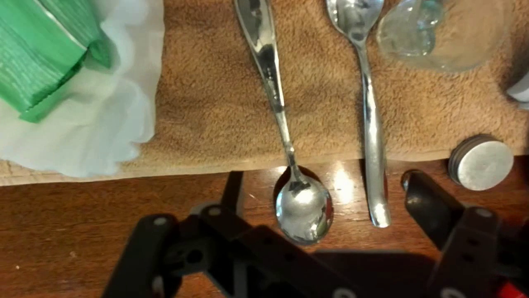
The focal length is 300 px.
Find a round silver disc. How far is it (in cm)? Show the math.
Location: (485, 165)
Opposite edges: (454, 148), (505, 177)
Size in pixels = sqrt((505 - 454)^2 + (177 - 148)^2) = 59 px
Real size ≈ 4.5 cm
Distance from the camera = focal length * real size / size in pixels = 300 * 4.5 / 59 = 22.9 cm
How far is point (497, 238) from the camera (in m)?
0.096
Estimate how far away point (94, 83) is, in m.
0.184
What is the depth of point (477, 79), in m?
0.214
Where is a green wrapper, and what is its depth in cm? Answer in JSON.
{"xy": [36, 49], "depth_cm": 16.7}
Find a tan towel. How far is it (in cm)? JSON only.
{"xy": [203, 82], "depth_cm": 20.8}
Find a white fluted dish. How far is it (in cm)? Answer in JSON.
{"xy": [103, 136], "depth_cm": 17.8}
